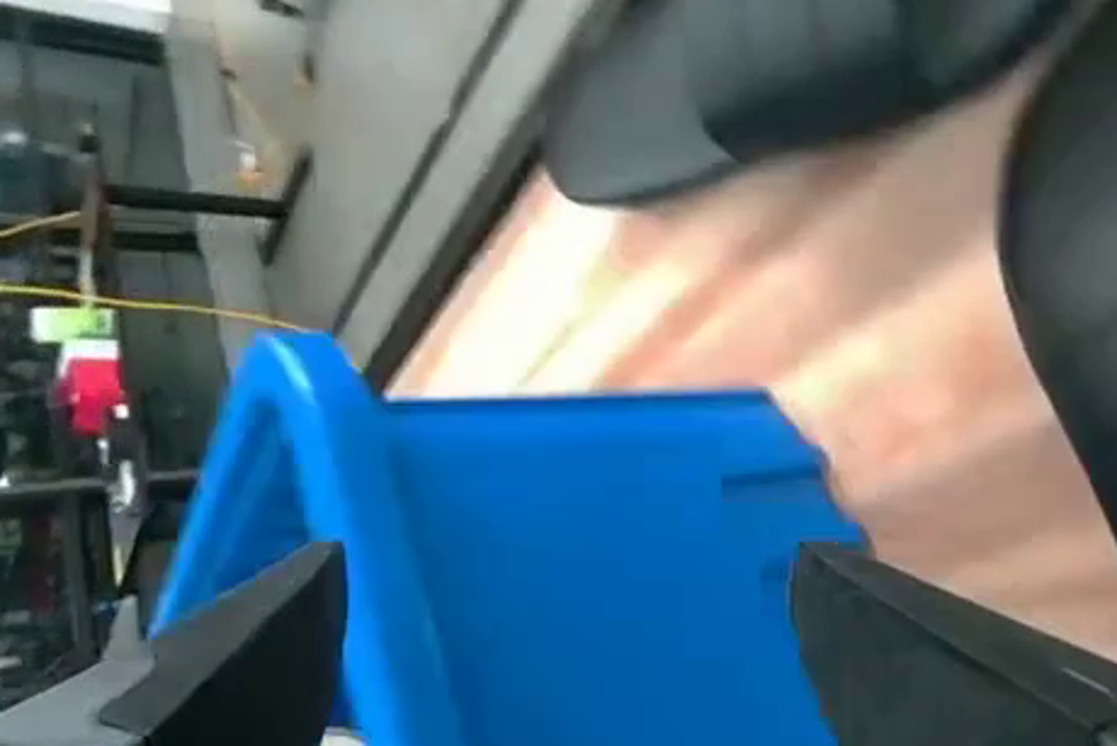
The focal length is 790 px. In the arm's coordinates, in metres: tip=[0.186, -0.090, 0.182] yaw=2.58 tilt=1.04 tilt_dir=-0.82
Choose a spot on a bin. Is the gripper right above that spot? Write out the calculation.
Bin: at (576, 688)
Spot straight below the gripper: (1091, 471)
Offset right in the picture ~ -0.063 m
Offset up in the picture ~ -0.055 m
Picture right, in the arm's axes = (cos(yaw), sin(yaw)) = (cos(2.58), sin(2.58)) = (-0.846, 0.533)
Picture up, in the arm's axes = (-sin(yaw), cos(yaw)) = (-0.533, -0.846)
Move = offset right * picture right + offset up * picture up = -0.063 * (-0.846, 0.533) + (-0.055) * (-0.533, -0.846) = (0.083, 0.013) m
New position = tip + move = (0.186, -0.090) + (0.083, 0.013) = (0.269, -0.077) m
Distance to move = sqrt(0.083**2 + 0.013**2) = 0.084 m
Lined up (within 0.02 m)? 0.084 >= 0.02, so no
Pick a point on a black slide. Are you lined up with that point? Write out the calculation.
Black slide: at (727, 81)
Spot straight below the gripper: (1091, 471)
Offset right in the picture ~ -0.110 m
Offset up in the picture ~ 0.115 m
Picture right, in the arm's axes = (cos(yaw), sin(yaw)) = (cos(2.58), sin(2.58)) = (-0.846, 0.533)
Picture up, in the arm's axes = (-sin(yaw), cos(yaw)) = (-0.533, -0.846)
Move = offset right * picture right + offset up * picture up = -0.110 * (-0.846, 0.533) + 0.115 * (-0.533, -0.846) = (0.032, -0.156) m
New position = tip + move = (0.186, -0.090) + (0.032, -0.156) = (0.218, -0.246) m
Distance to move = sqrt(0.032**2 + (-0.156)**2) = 0.159 m
Lined up (within 0.02 m)? 0.159 >= 0.02, so no
